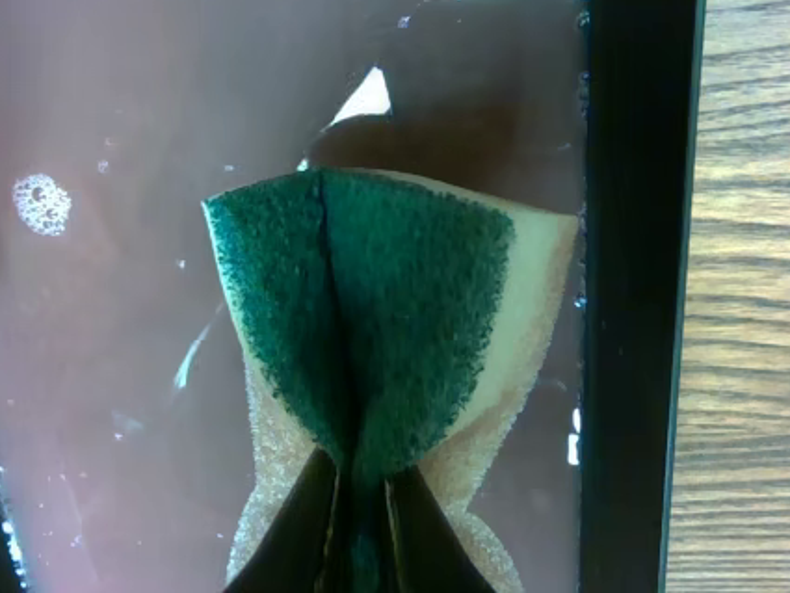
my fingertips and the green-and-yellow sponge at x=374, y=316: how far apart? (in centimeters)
Something like 2.5 cm.
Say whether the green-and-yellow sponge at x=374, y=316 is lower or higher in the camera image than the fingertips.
The green-and-yellow sponge at x=374, y=316 is higher in the camera image.
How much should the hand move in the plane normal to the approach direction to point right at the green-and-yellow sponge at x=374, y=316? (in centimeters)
The gripper should go 0.3 cm to the right and 2.3 cm up.
